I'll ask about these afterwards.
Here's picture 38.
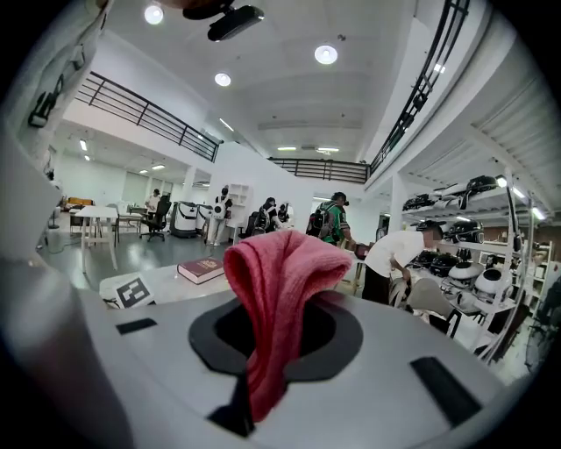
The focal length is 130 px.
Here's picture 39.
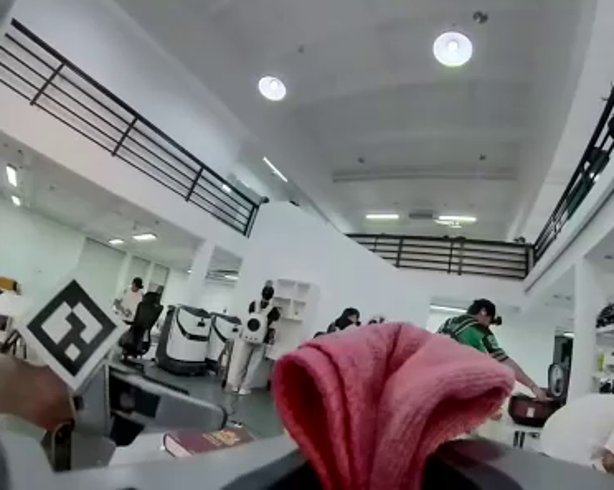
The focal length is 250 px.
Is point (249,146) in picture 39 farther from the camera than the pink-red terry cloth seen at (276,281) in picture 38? yep
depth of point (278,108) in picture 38 4.48 m
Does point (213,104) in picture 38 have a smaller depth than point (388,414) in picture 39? nope
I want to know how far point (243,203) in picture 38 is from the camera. 3.97 m
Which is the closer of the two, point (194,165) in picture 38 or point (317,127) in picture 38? point (194,165) in picture 38
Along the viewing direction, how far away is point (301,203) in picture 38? 3.70 m
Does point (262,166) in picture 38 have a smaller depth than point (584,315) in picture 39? nope
